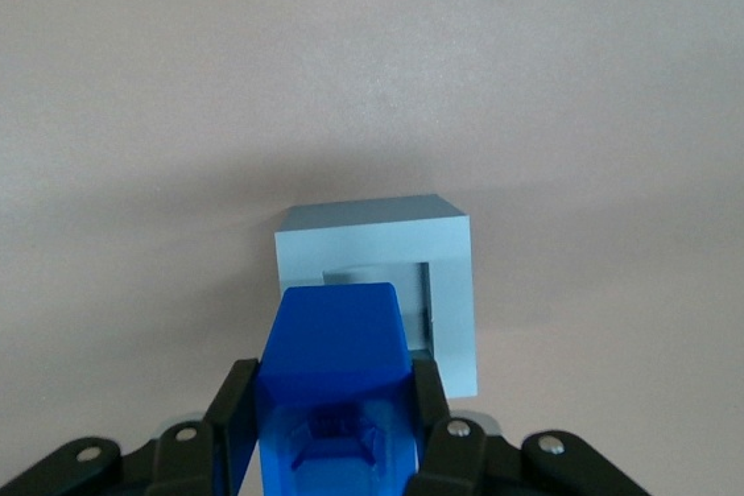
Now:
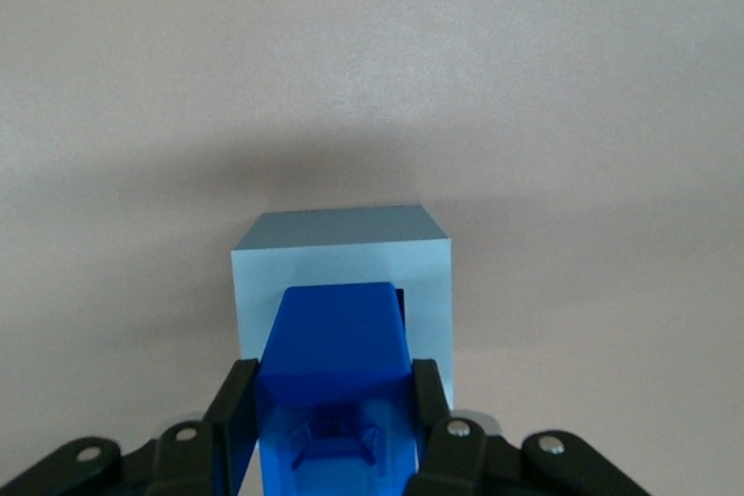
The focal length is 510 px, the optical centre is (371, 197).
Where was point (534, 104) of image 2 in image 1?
[538, 103]
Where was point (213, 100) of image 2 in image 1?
[246, 103]
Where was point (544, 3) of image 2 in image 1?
[544, 12]
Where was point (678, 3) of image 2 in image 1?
[665, 10]
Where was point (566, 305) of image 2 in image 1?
[571, 288]
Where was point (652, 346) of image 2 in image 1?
[651, 325]
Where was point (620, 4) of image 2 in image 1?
[613, 12]
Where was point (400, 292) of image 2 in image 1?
[426, 267]
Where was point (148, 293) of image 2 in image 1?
[185, 282]
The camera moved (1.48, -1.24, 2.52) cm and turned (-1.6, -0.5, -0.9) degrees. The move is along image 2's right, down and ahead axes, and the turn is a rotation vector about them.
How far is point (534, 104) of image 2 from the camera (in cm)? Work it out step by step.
In image 1: (538, 103)
Lens distortion: small
Corrected for the turn = (538, 103) rotated by (1.6, 0.5, 0.9) degrees = (545, 91)
Disparity in y = 91 - 104 = -13 px
Pixels from centre = 91 - 197 = -106 px
Depth = (focal length × move down - pixels from centre × move ahead) / disparity = (510 × (-1.24) - (-106) × 2.52) / (-13) = (-632.4 - (-267.12)) / (-13) = -365.28 / (-13) = 28.1 cm
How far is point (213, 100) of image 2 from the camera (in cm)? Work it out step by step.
In image 1: (246, 103)
Lens distortion: small
Corrected for the turn = (246, 103) rotated by (1.6, 0.5, 0.9) degrees = (252, 86)
Disparity in x = 252 - 213 = 39 px
Pixels from centre = 252 - 371 = -119 px
Depth = (focal length × move right - pixels from centre × move ahead) / disparity = (510 × 1.48 - (-119) × 2.52) / 39 = (754.8 - (-299.88)) / 39 = 1054.68 / 39 = 27.0 cm
